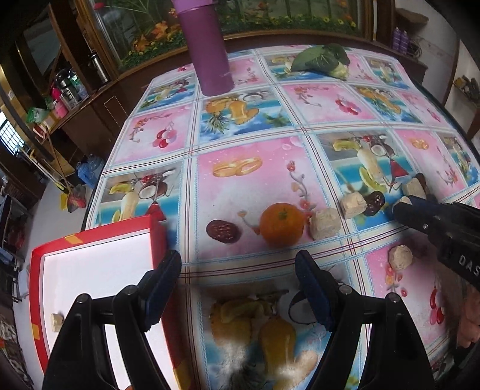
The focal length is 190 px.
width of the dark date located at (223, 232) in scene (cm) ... 1.8
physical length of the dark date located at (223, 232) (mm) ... 31
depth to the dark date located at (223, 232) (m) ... 0.149
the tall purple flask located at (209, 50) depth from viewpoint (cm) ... 22.3
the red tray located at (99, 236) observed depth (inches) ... 6.1
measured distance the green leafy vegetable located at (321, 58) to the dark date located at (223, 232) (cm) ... 38.5
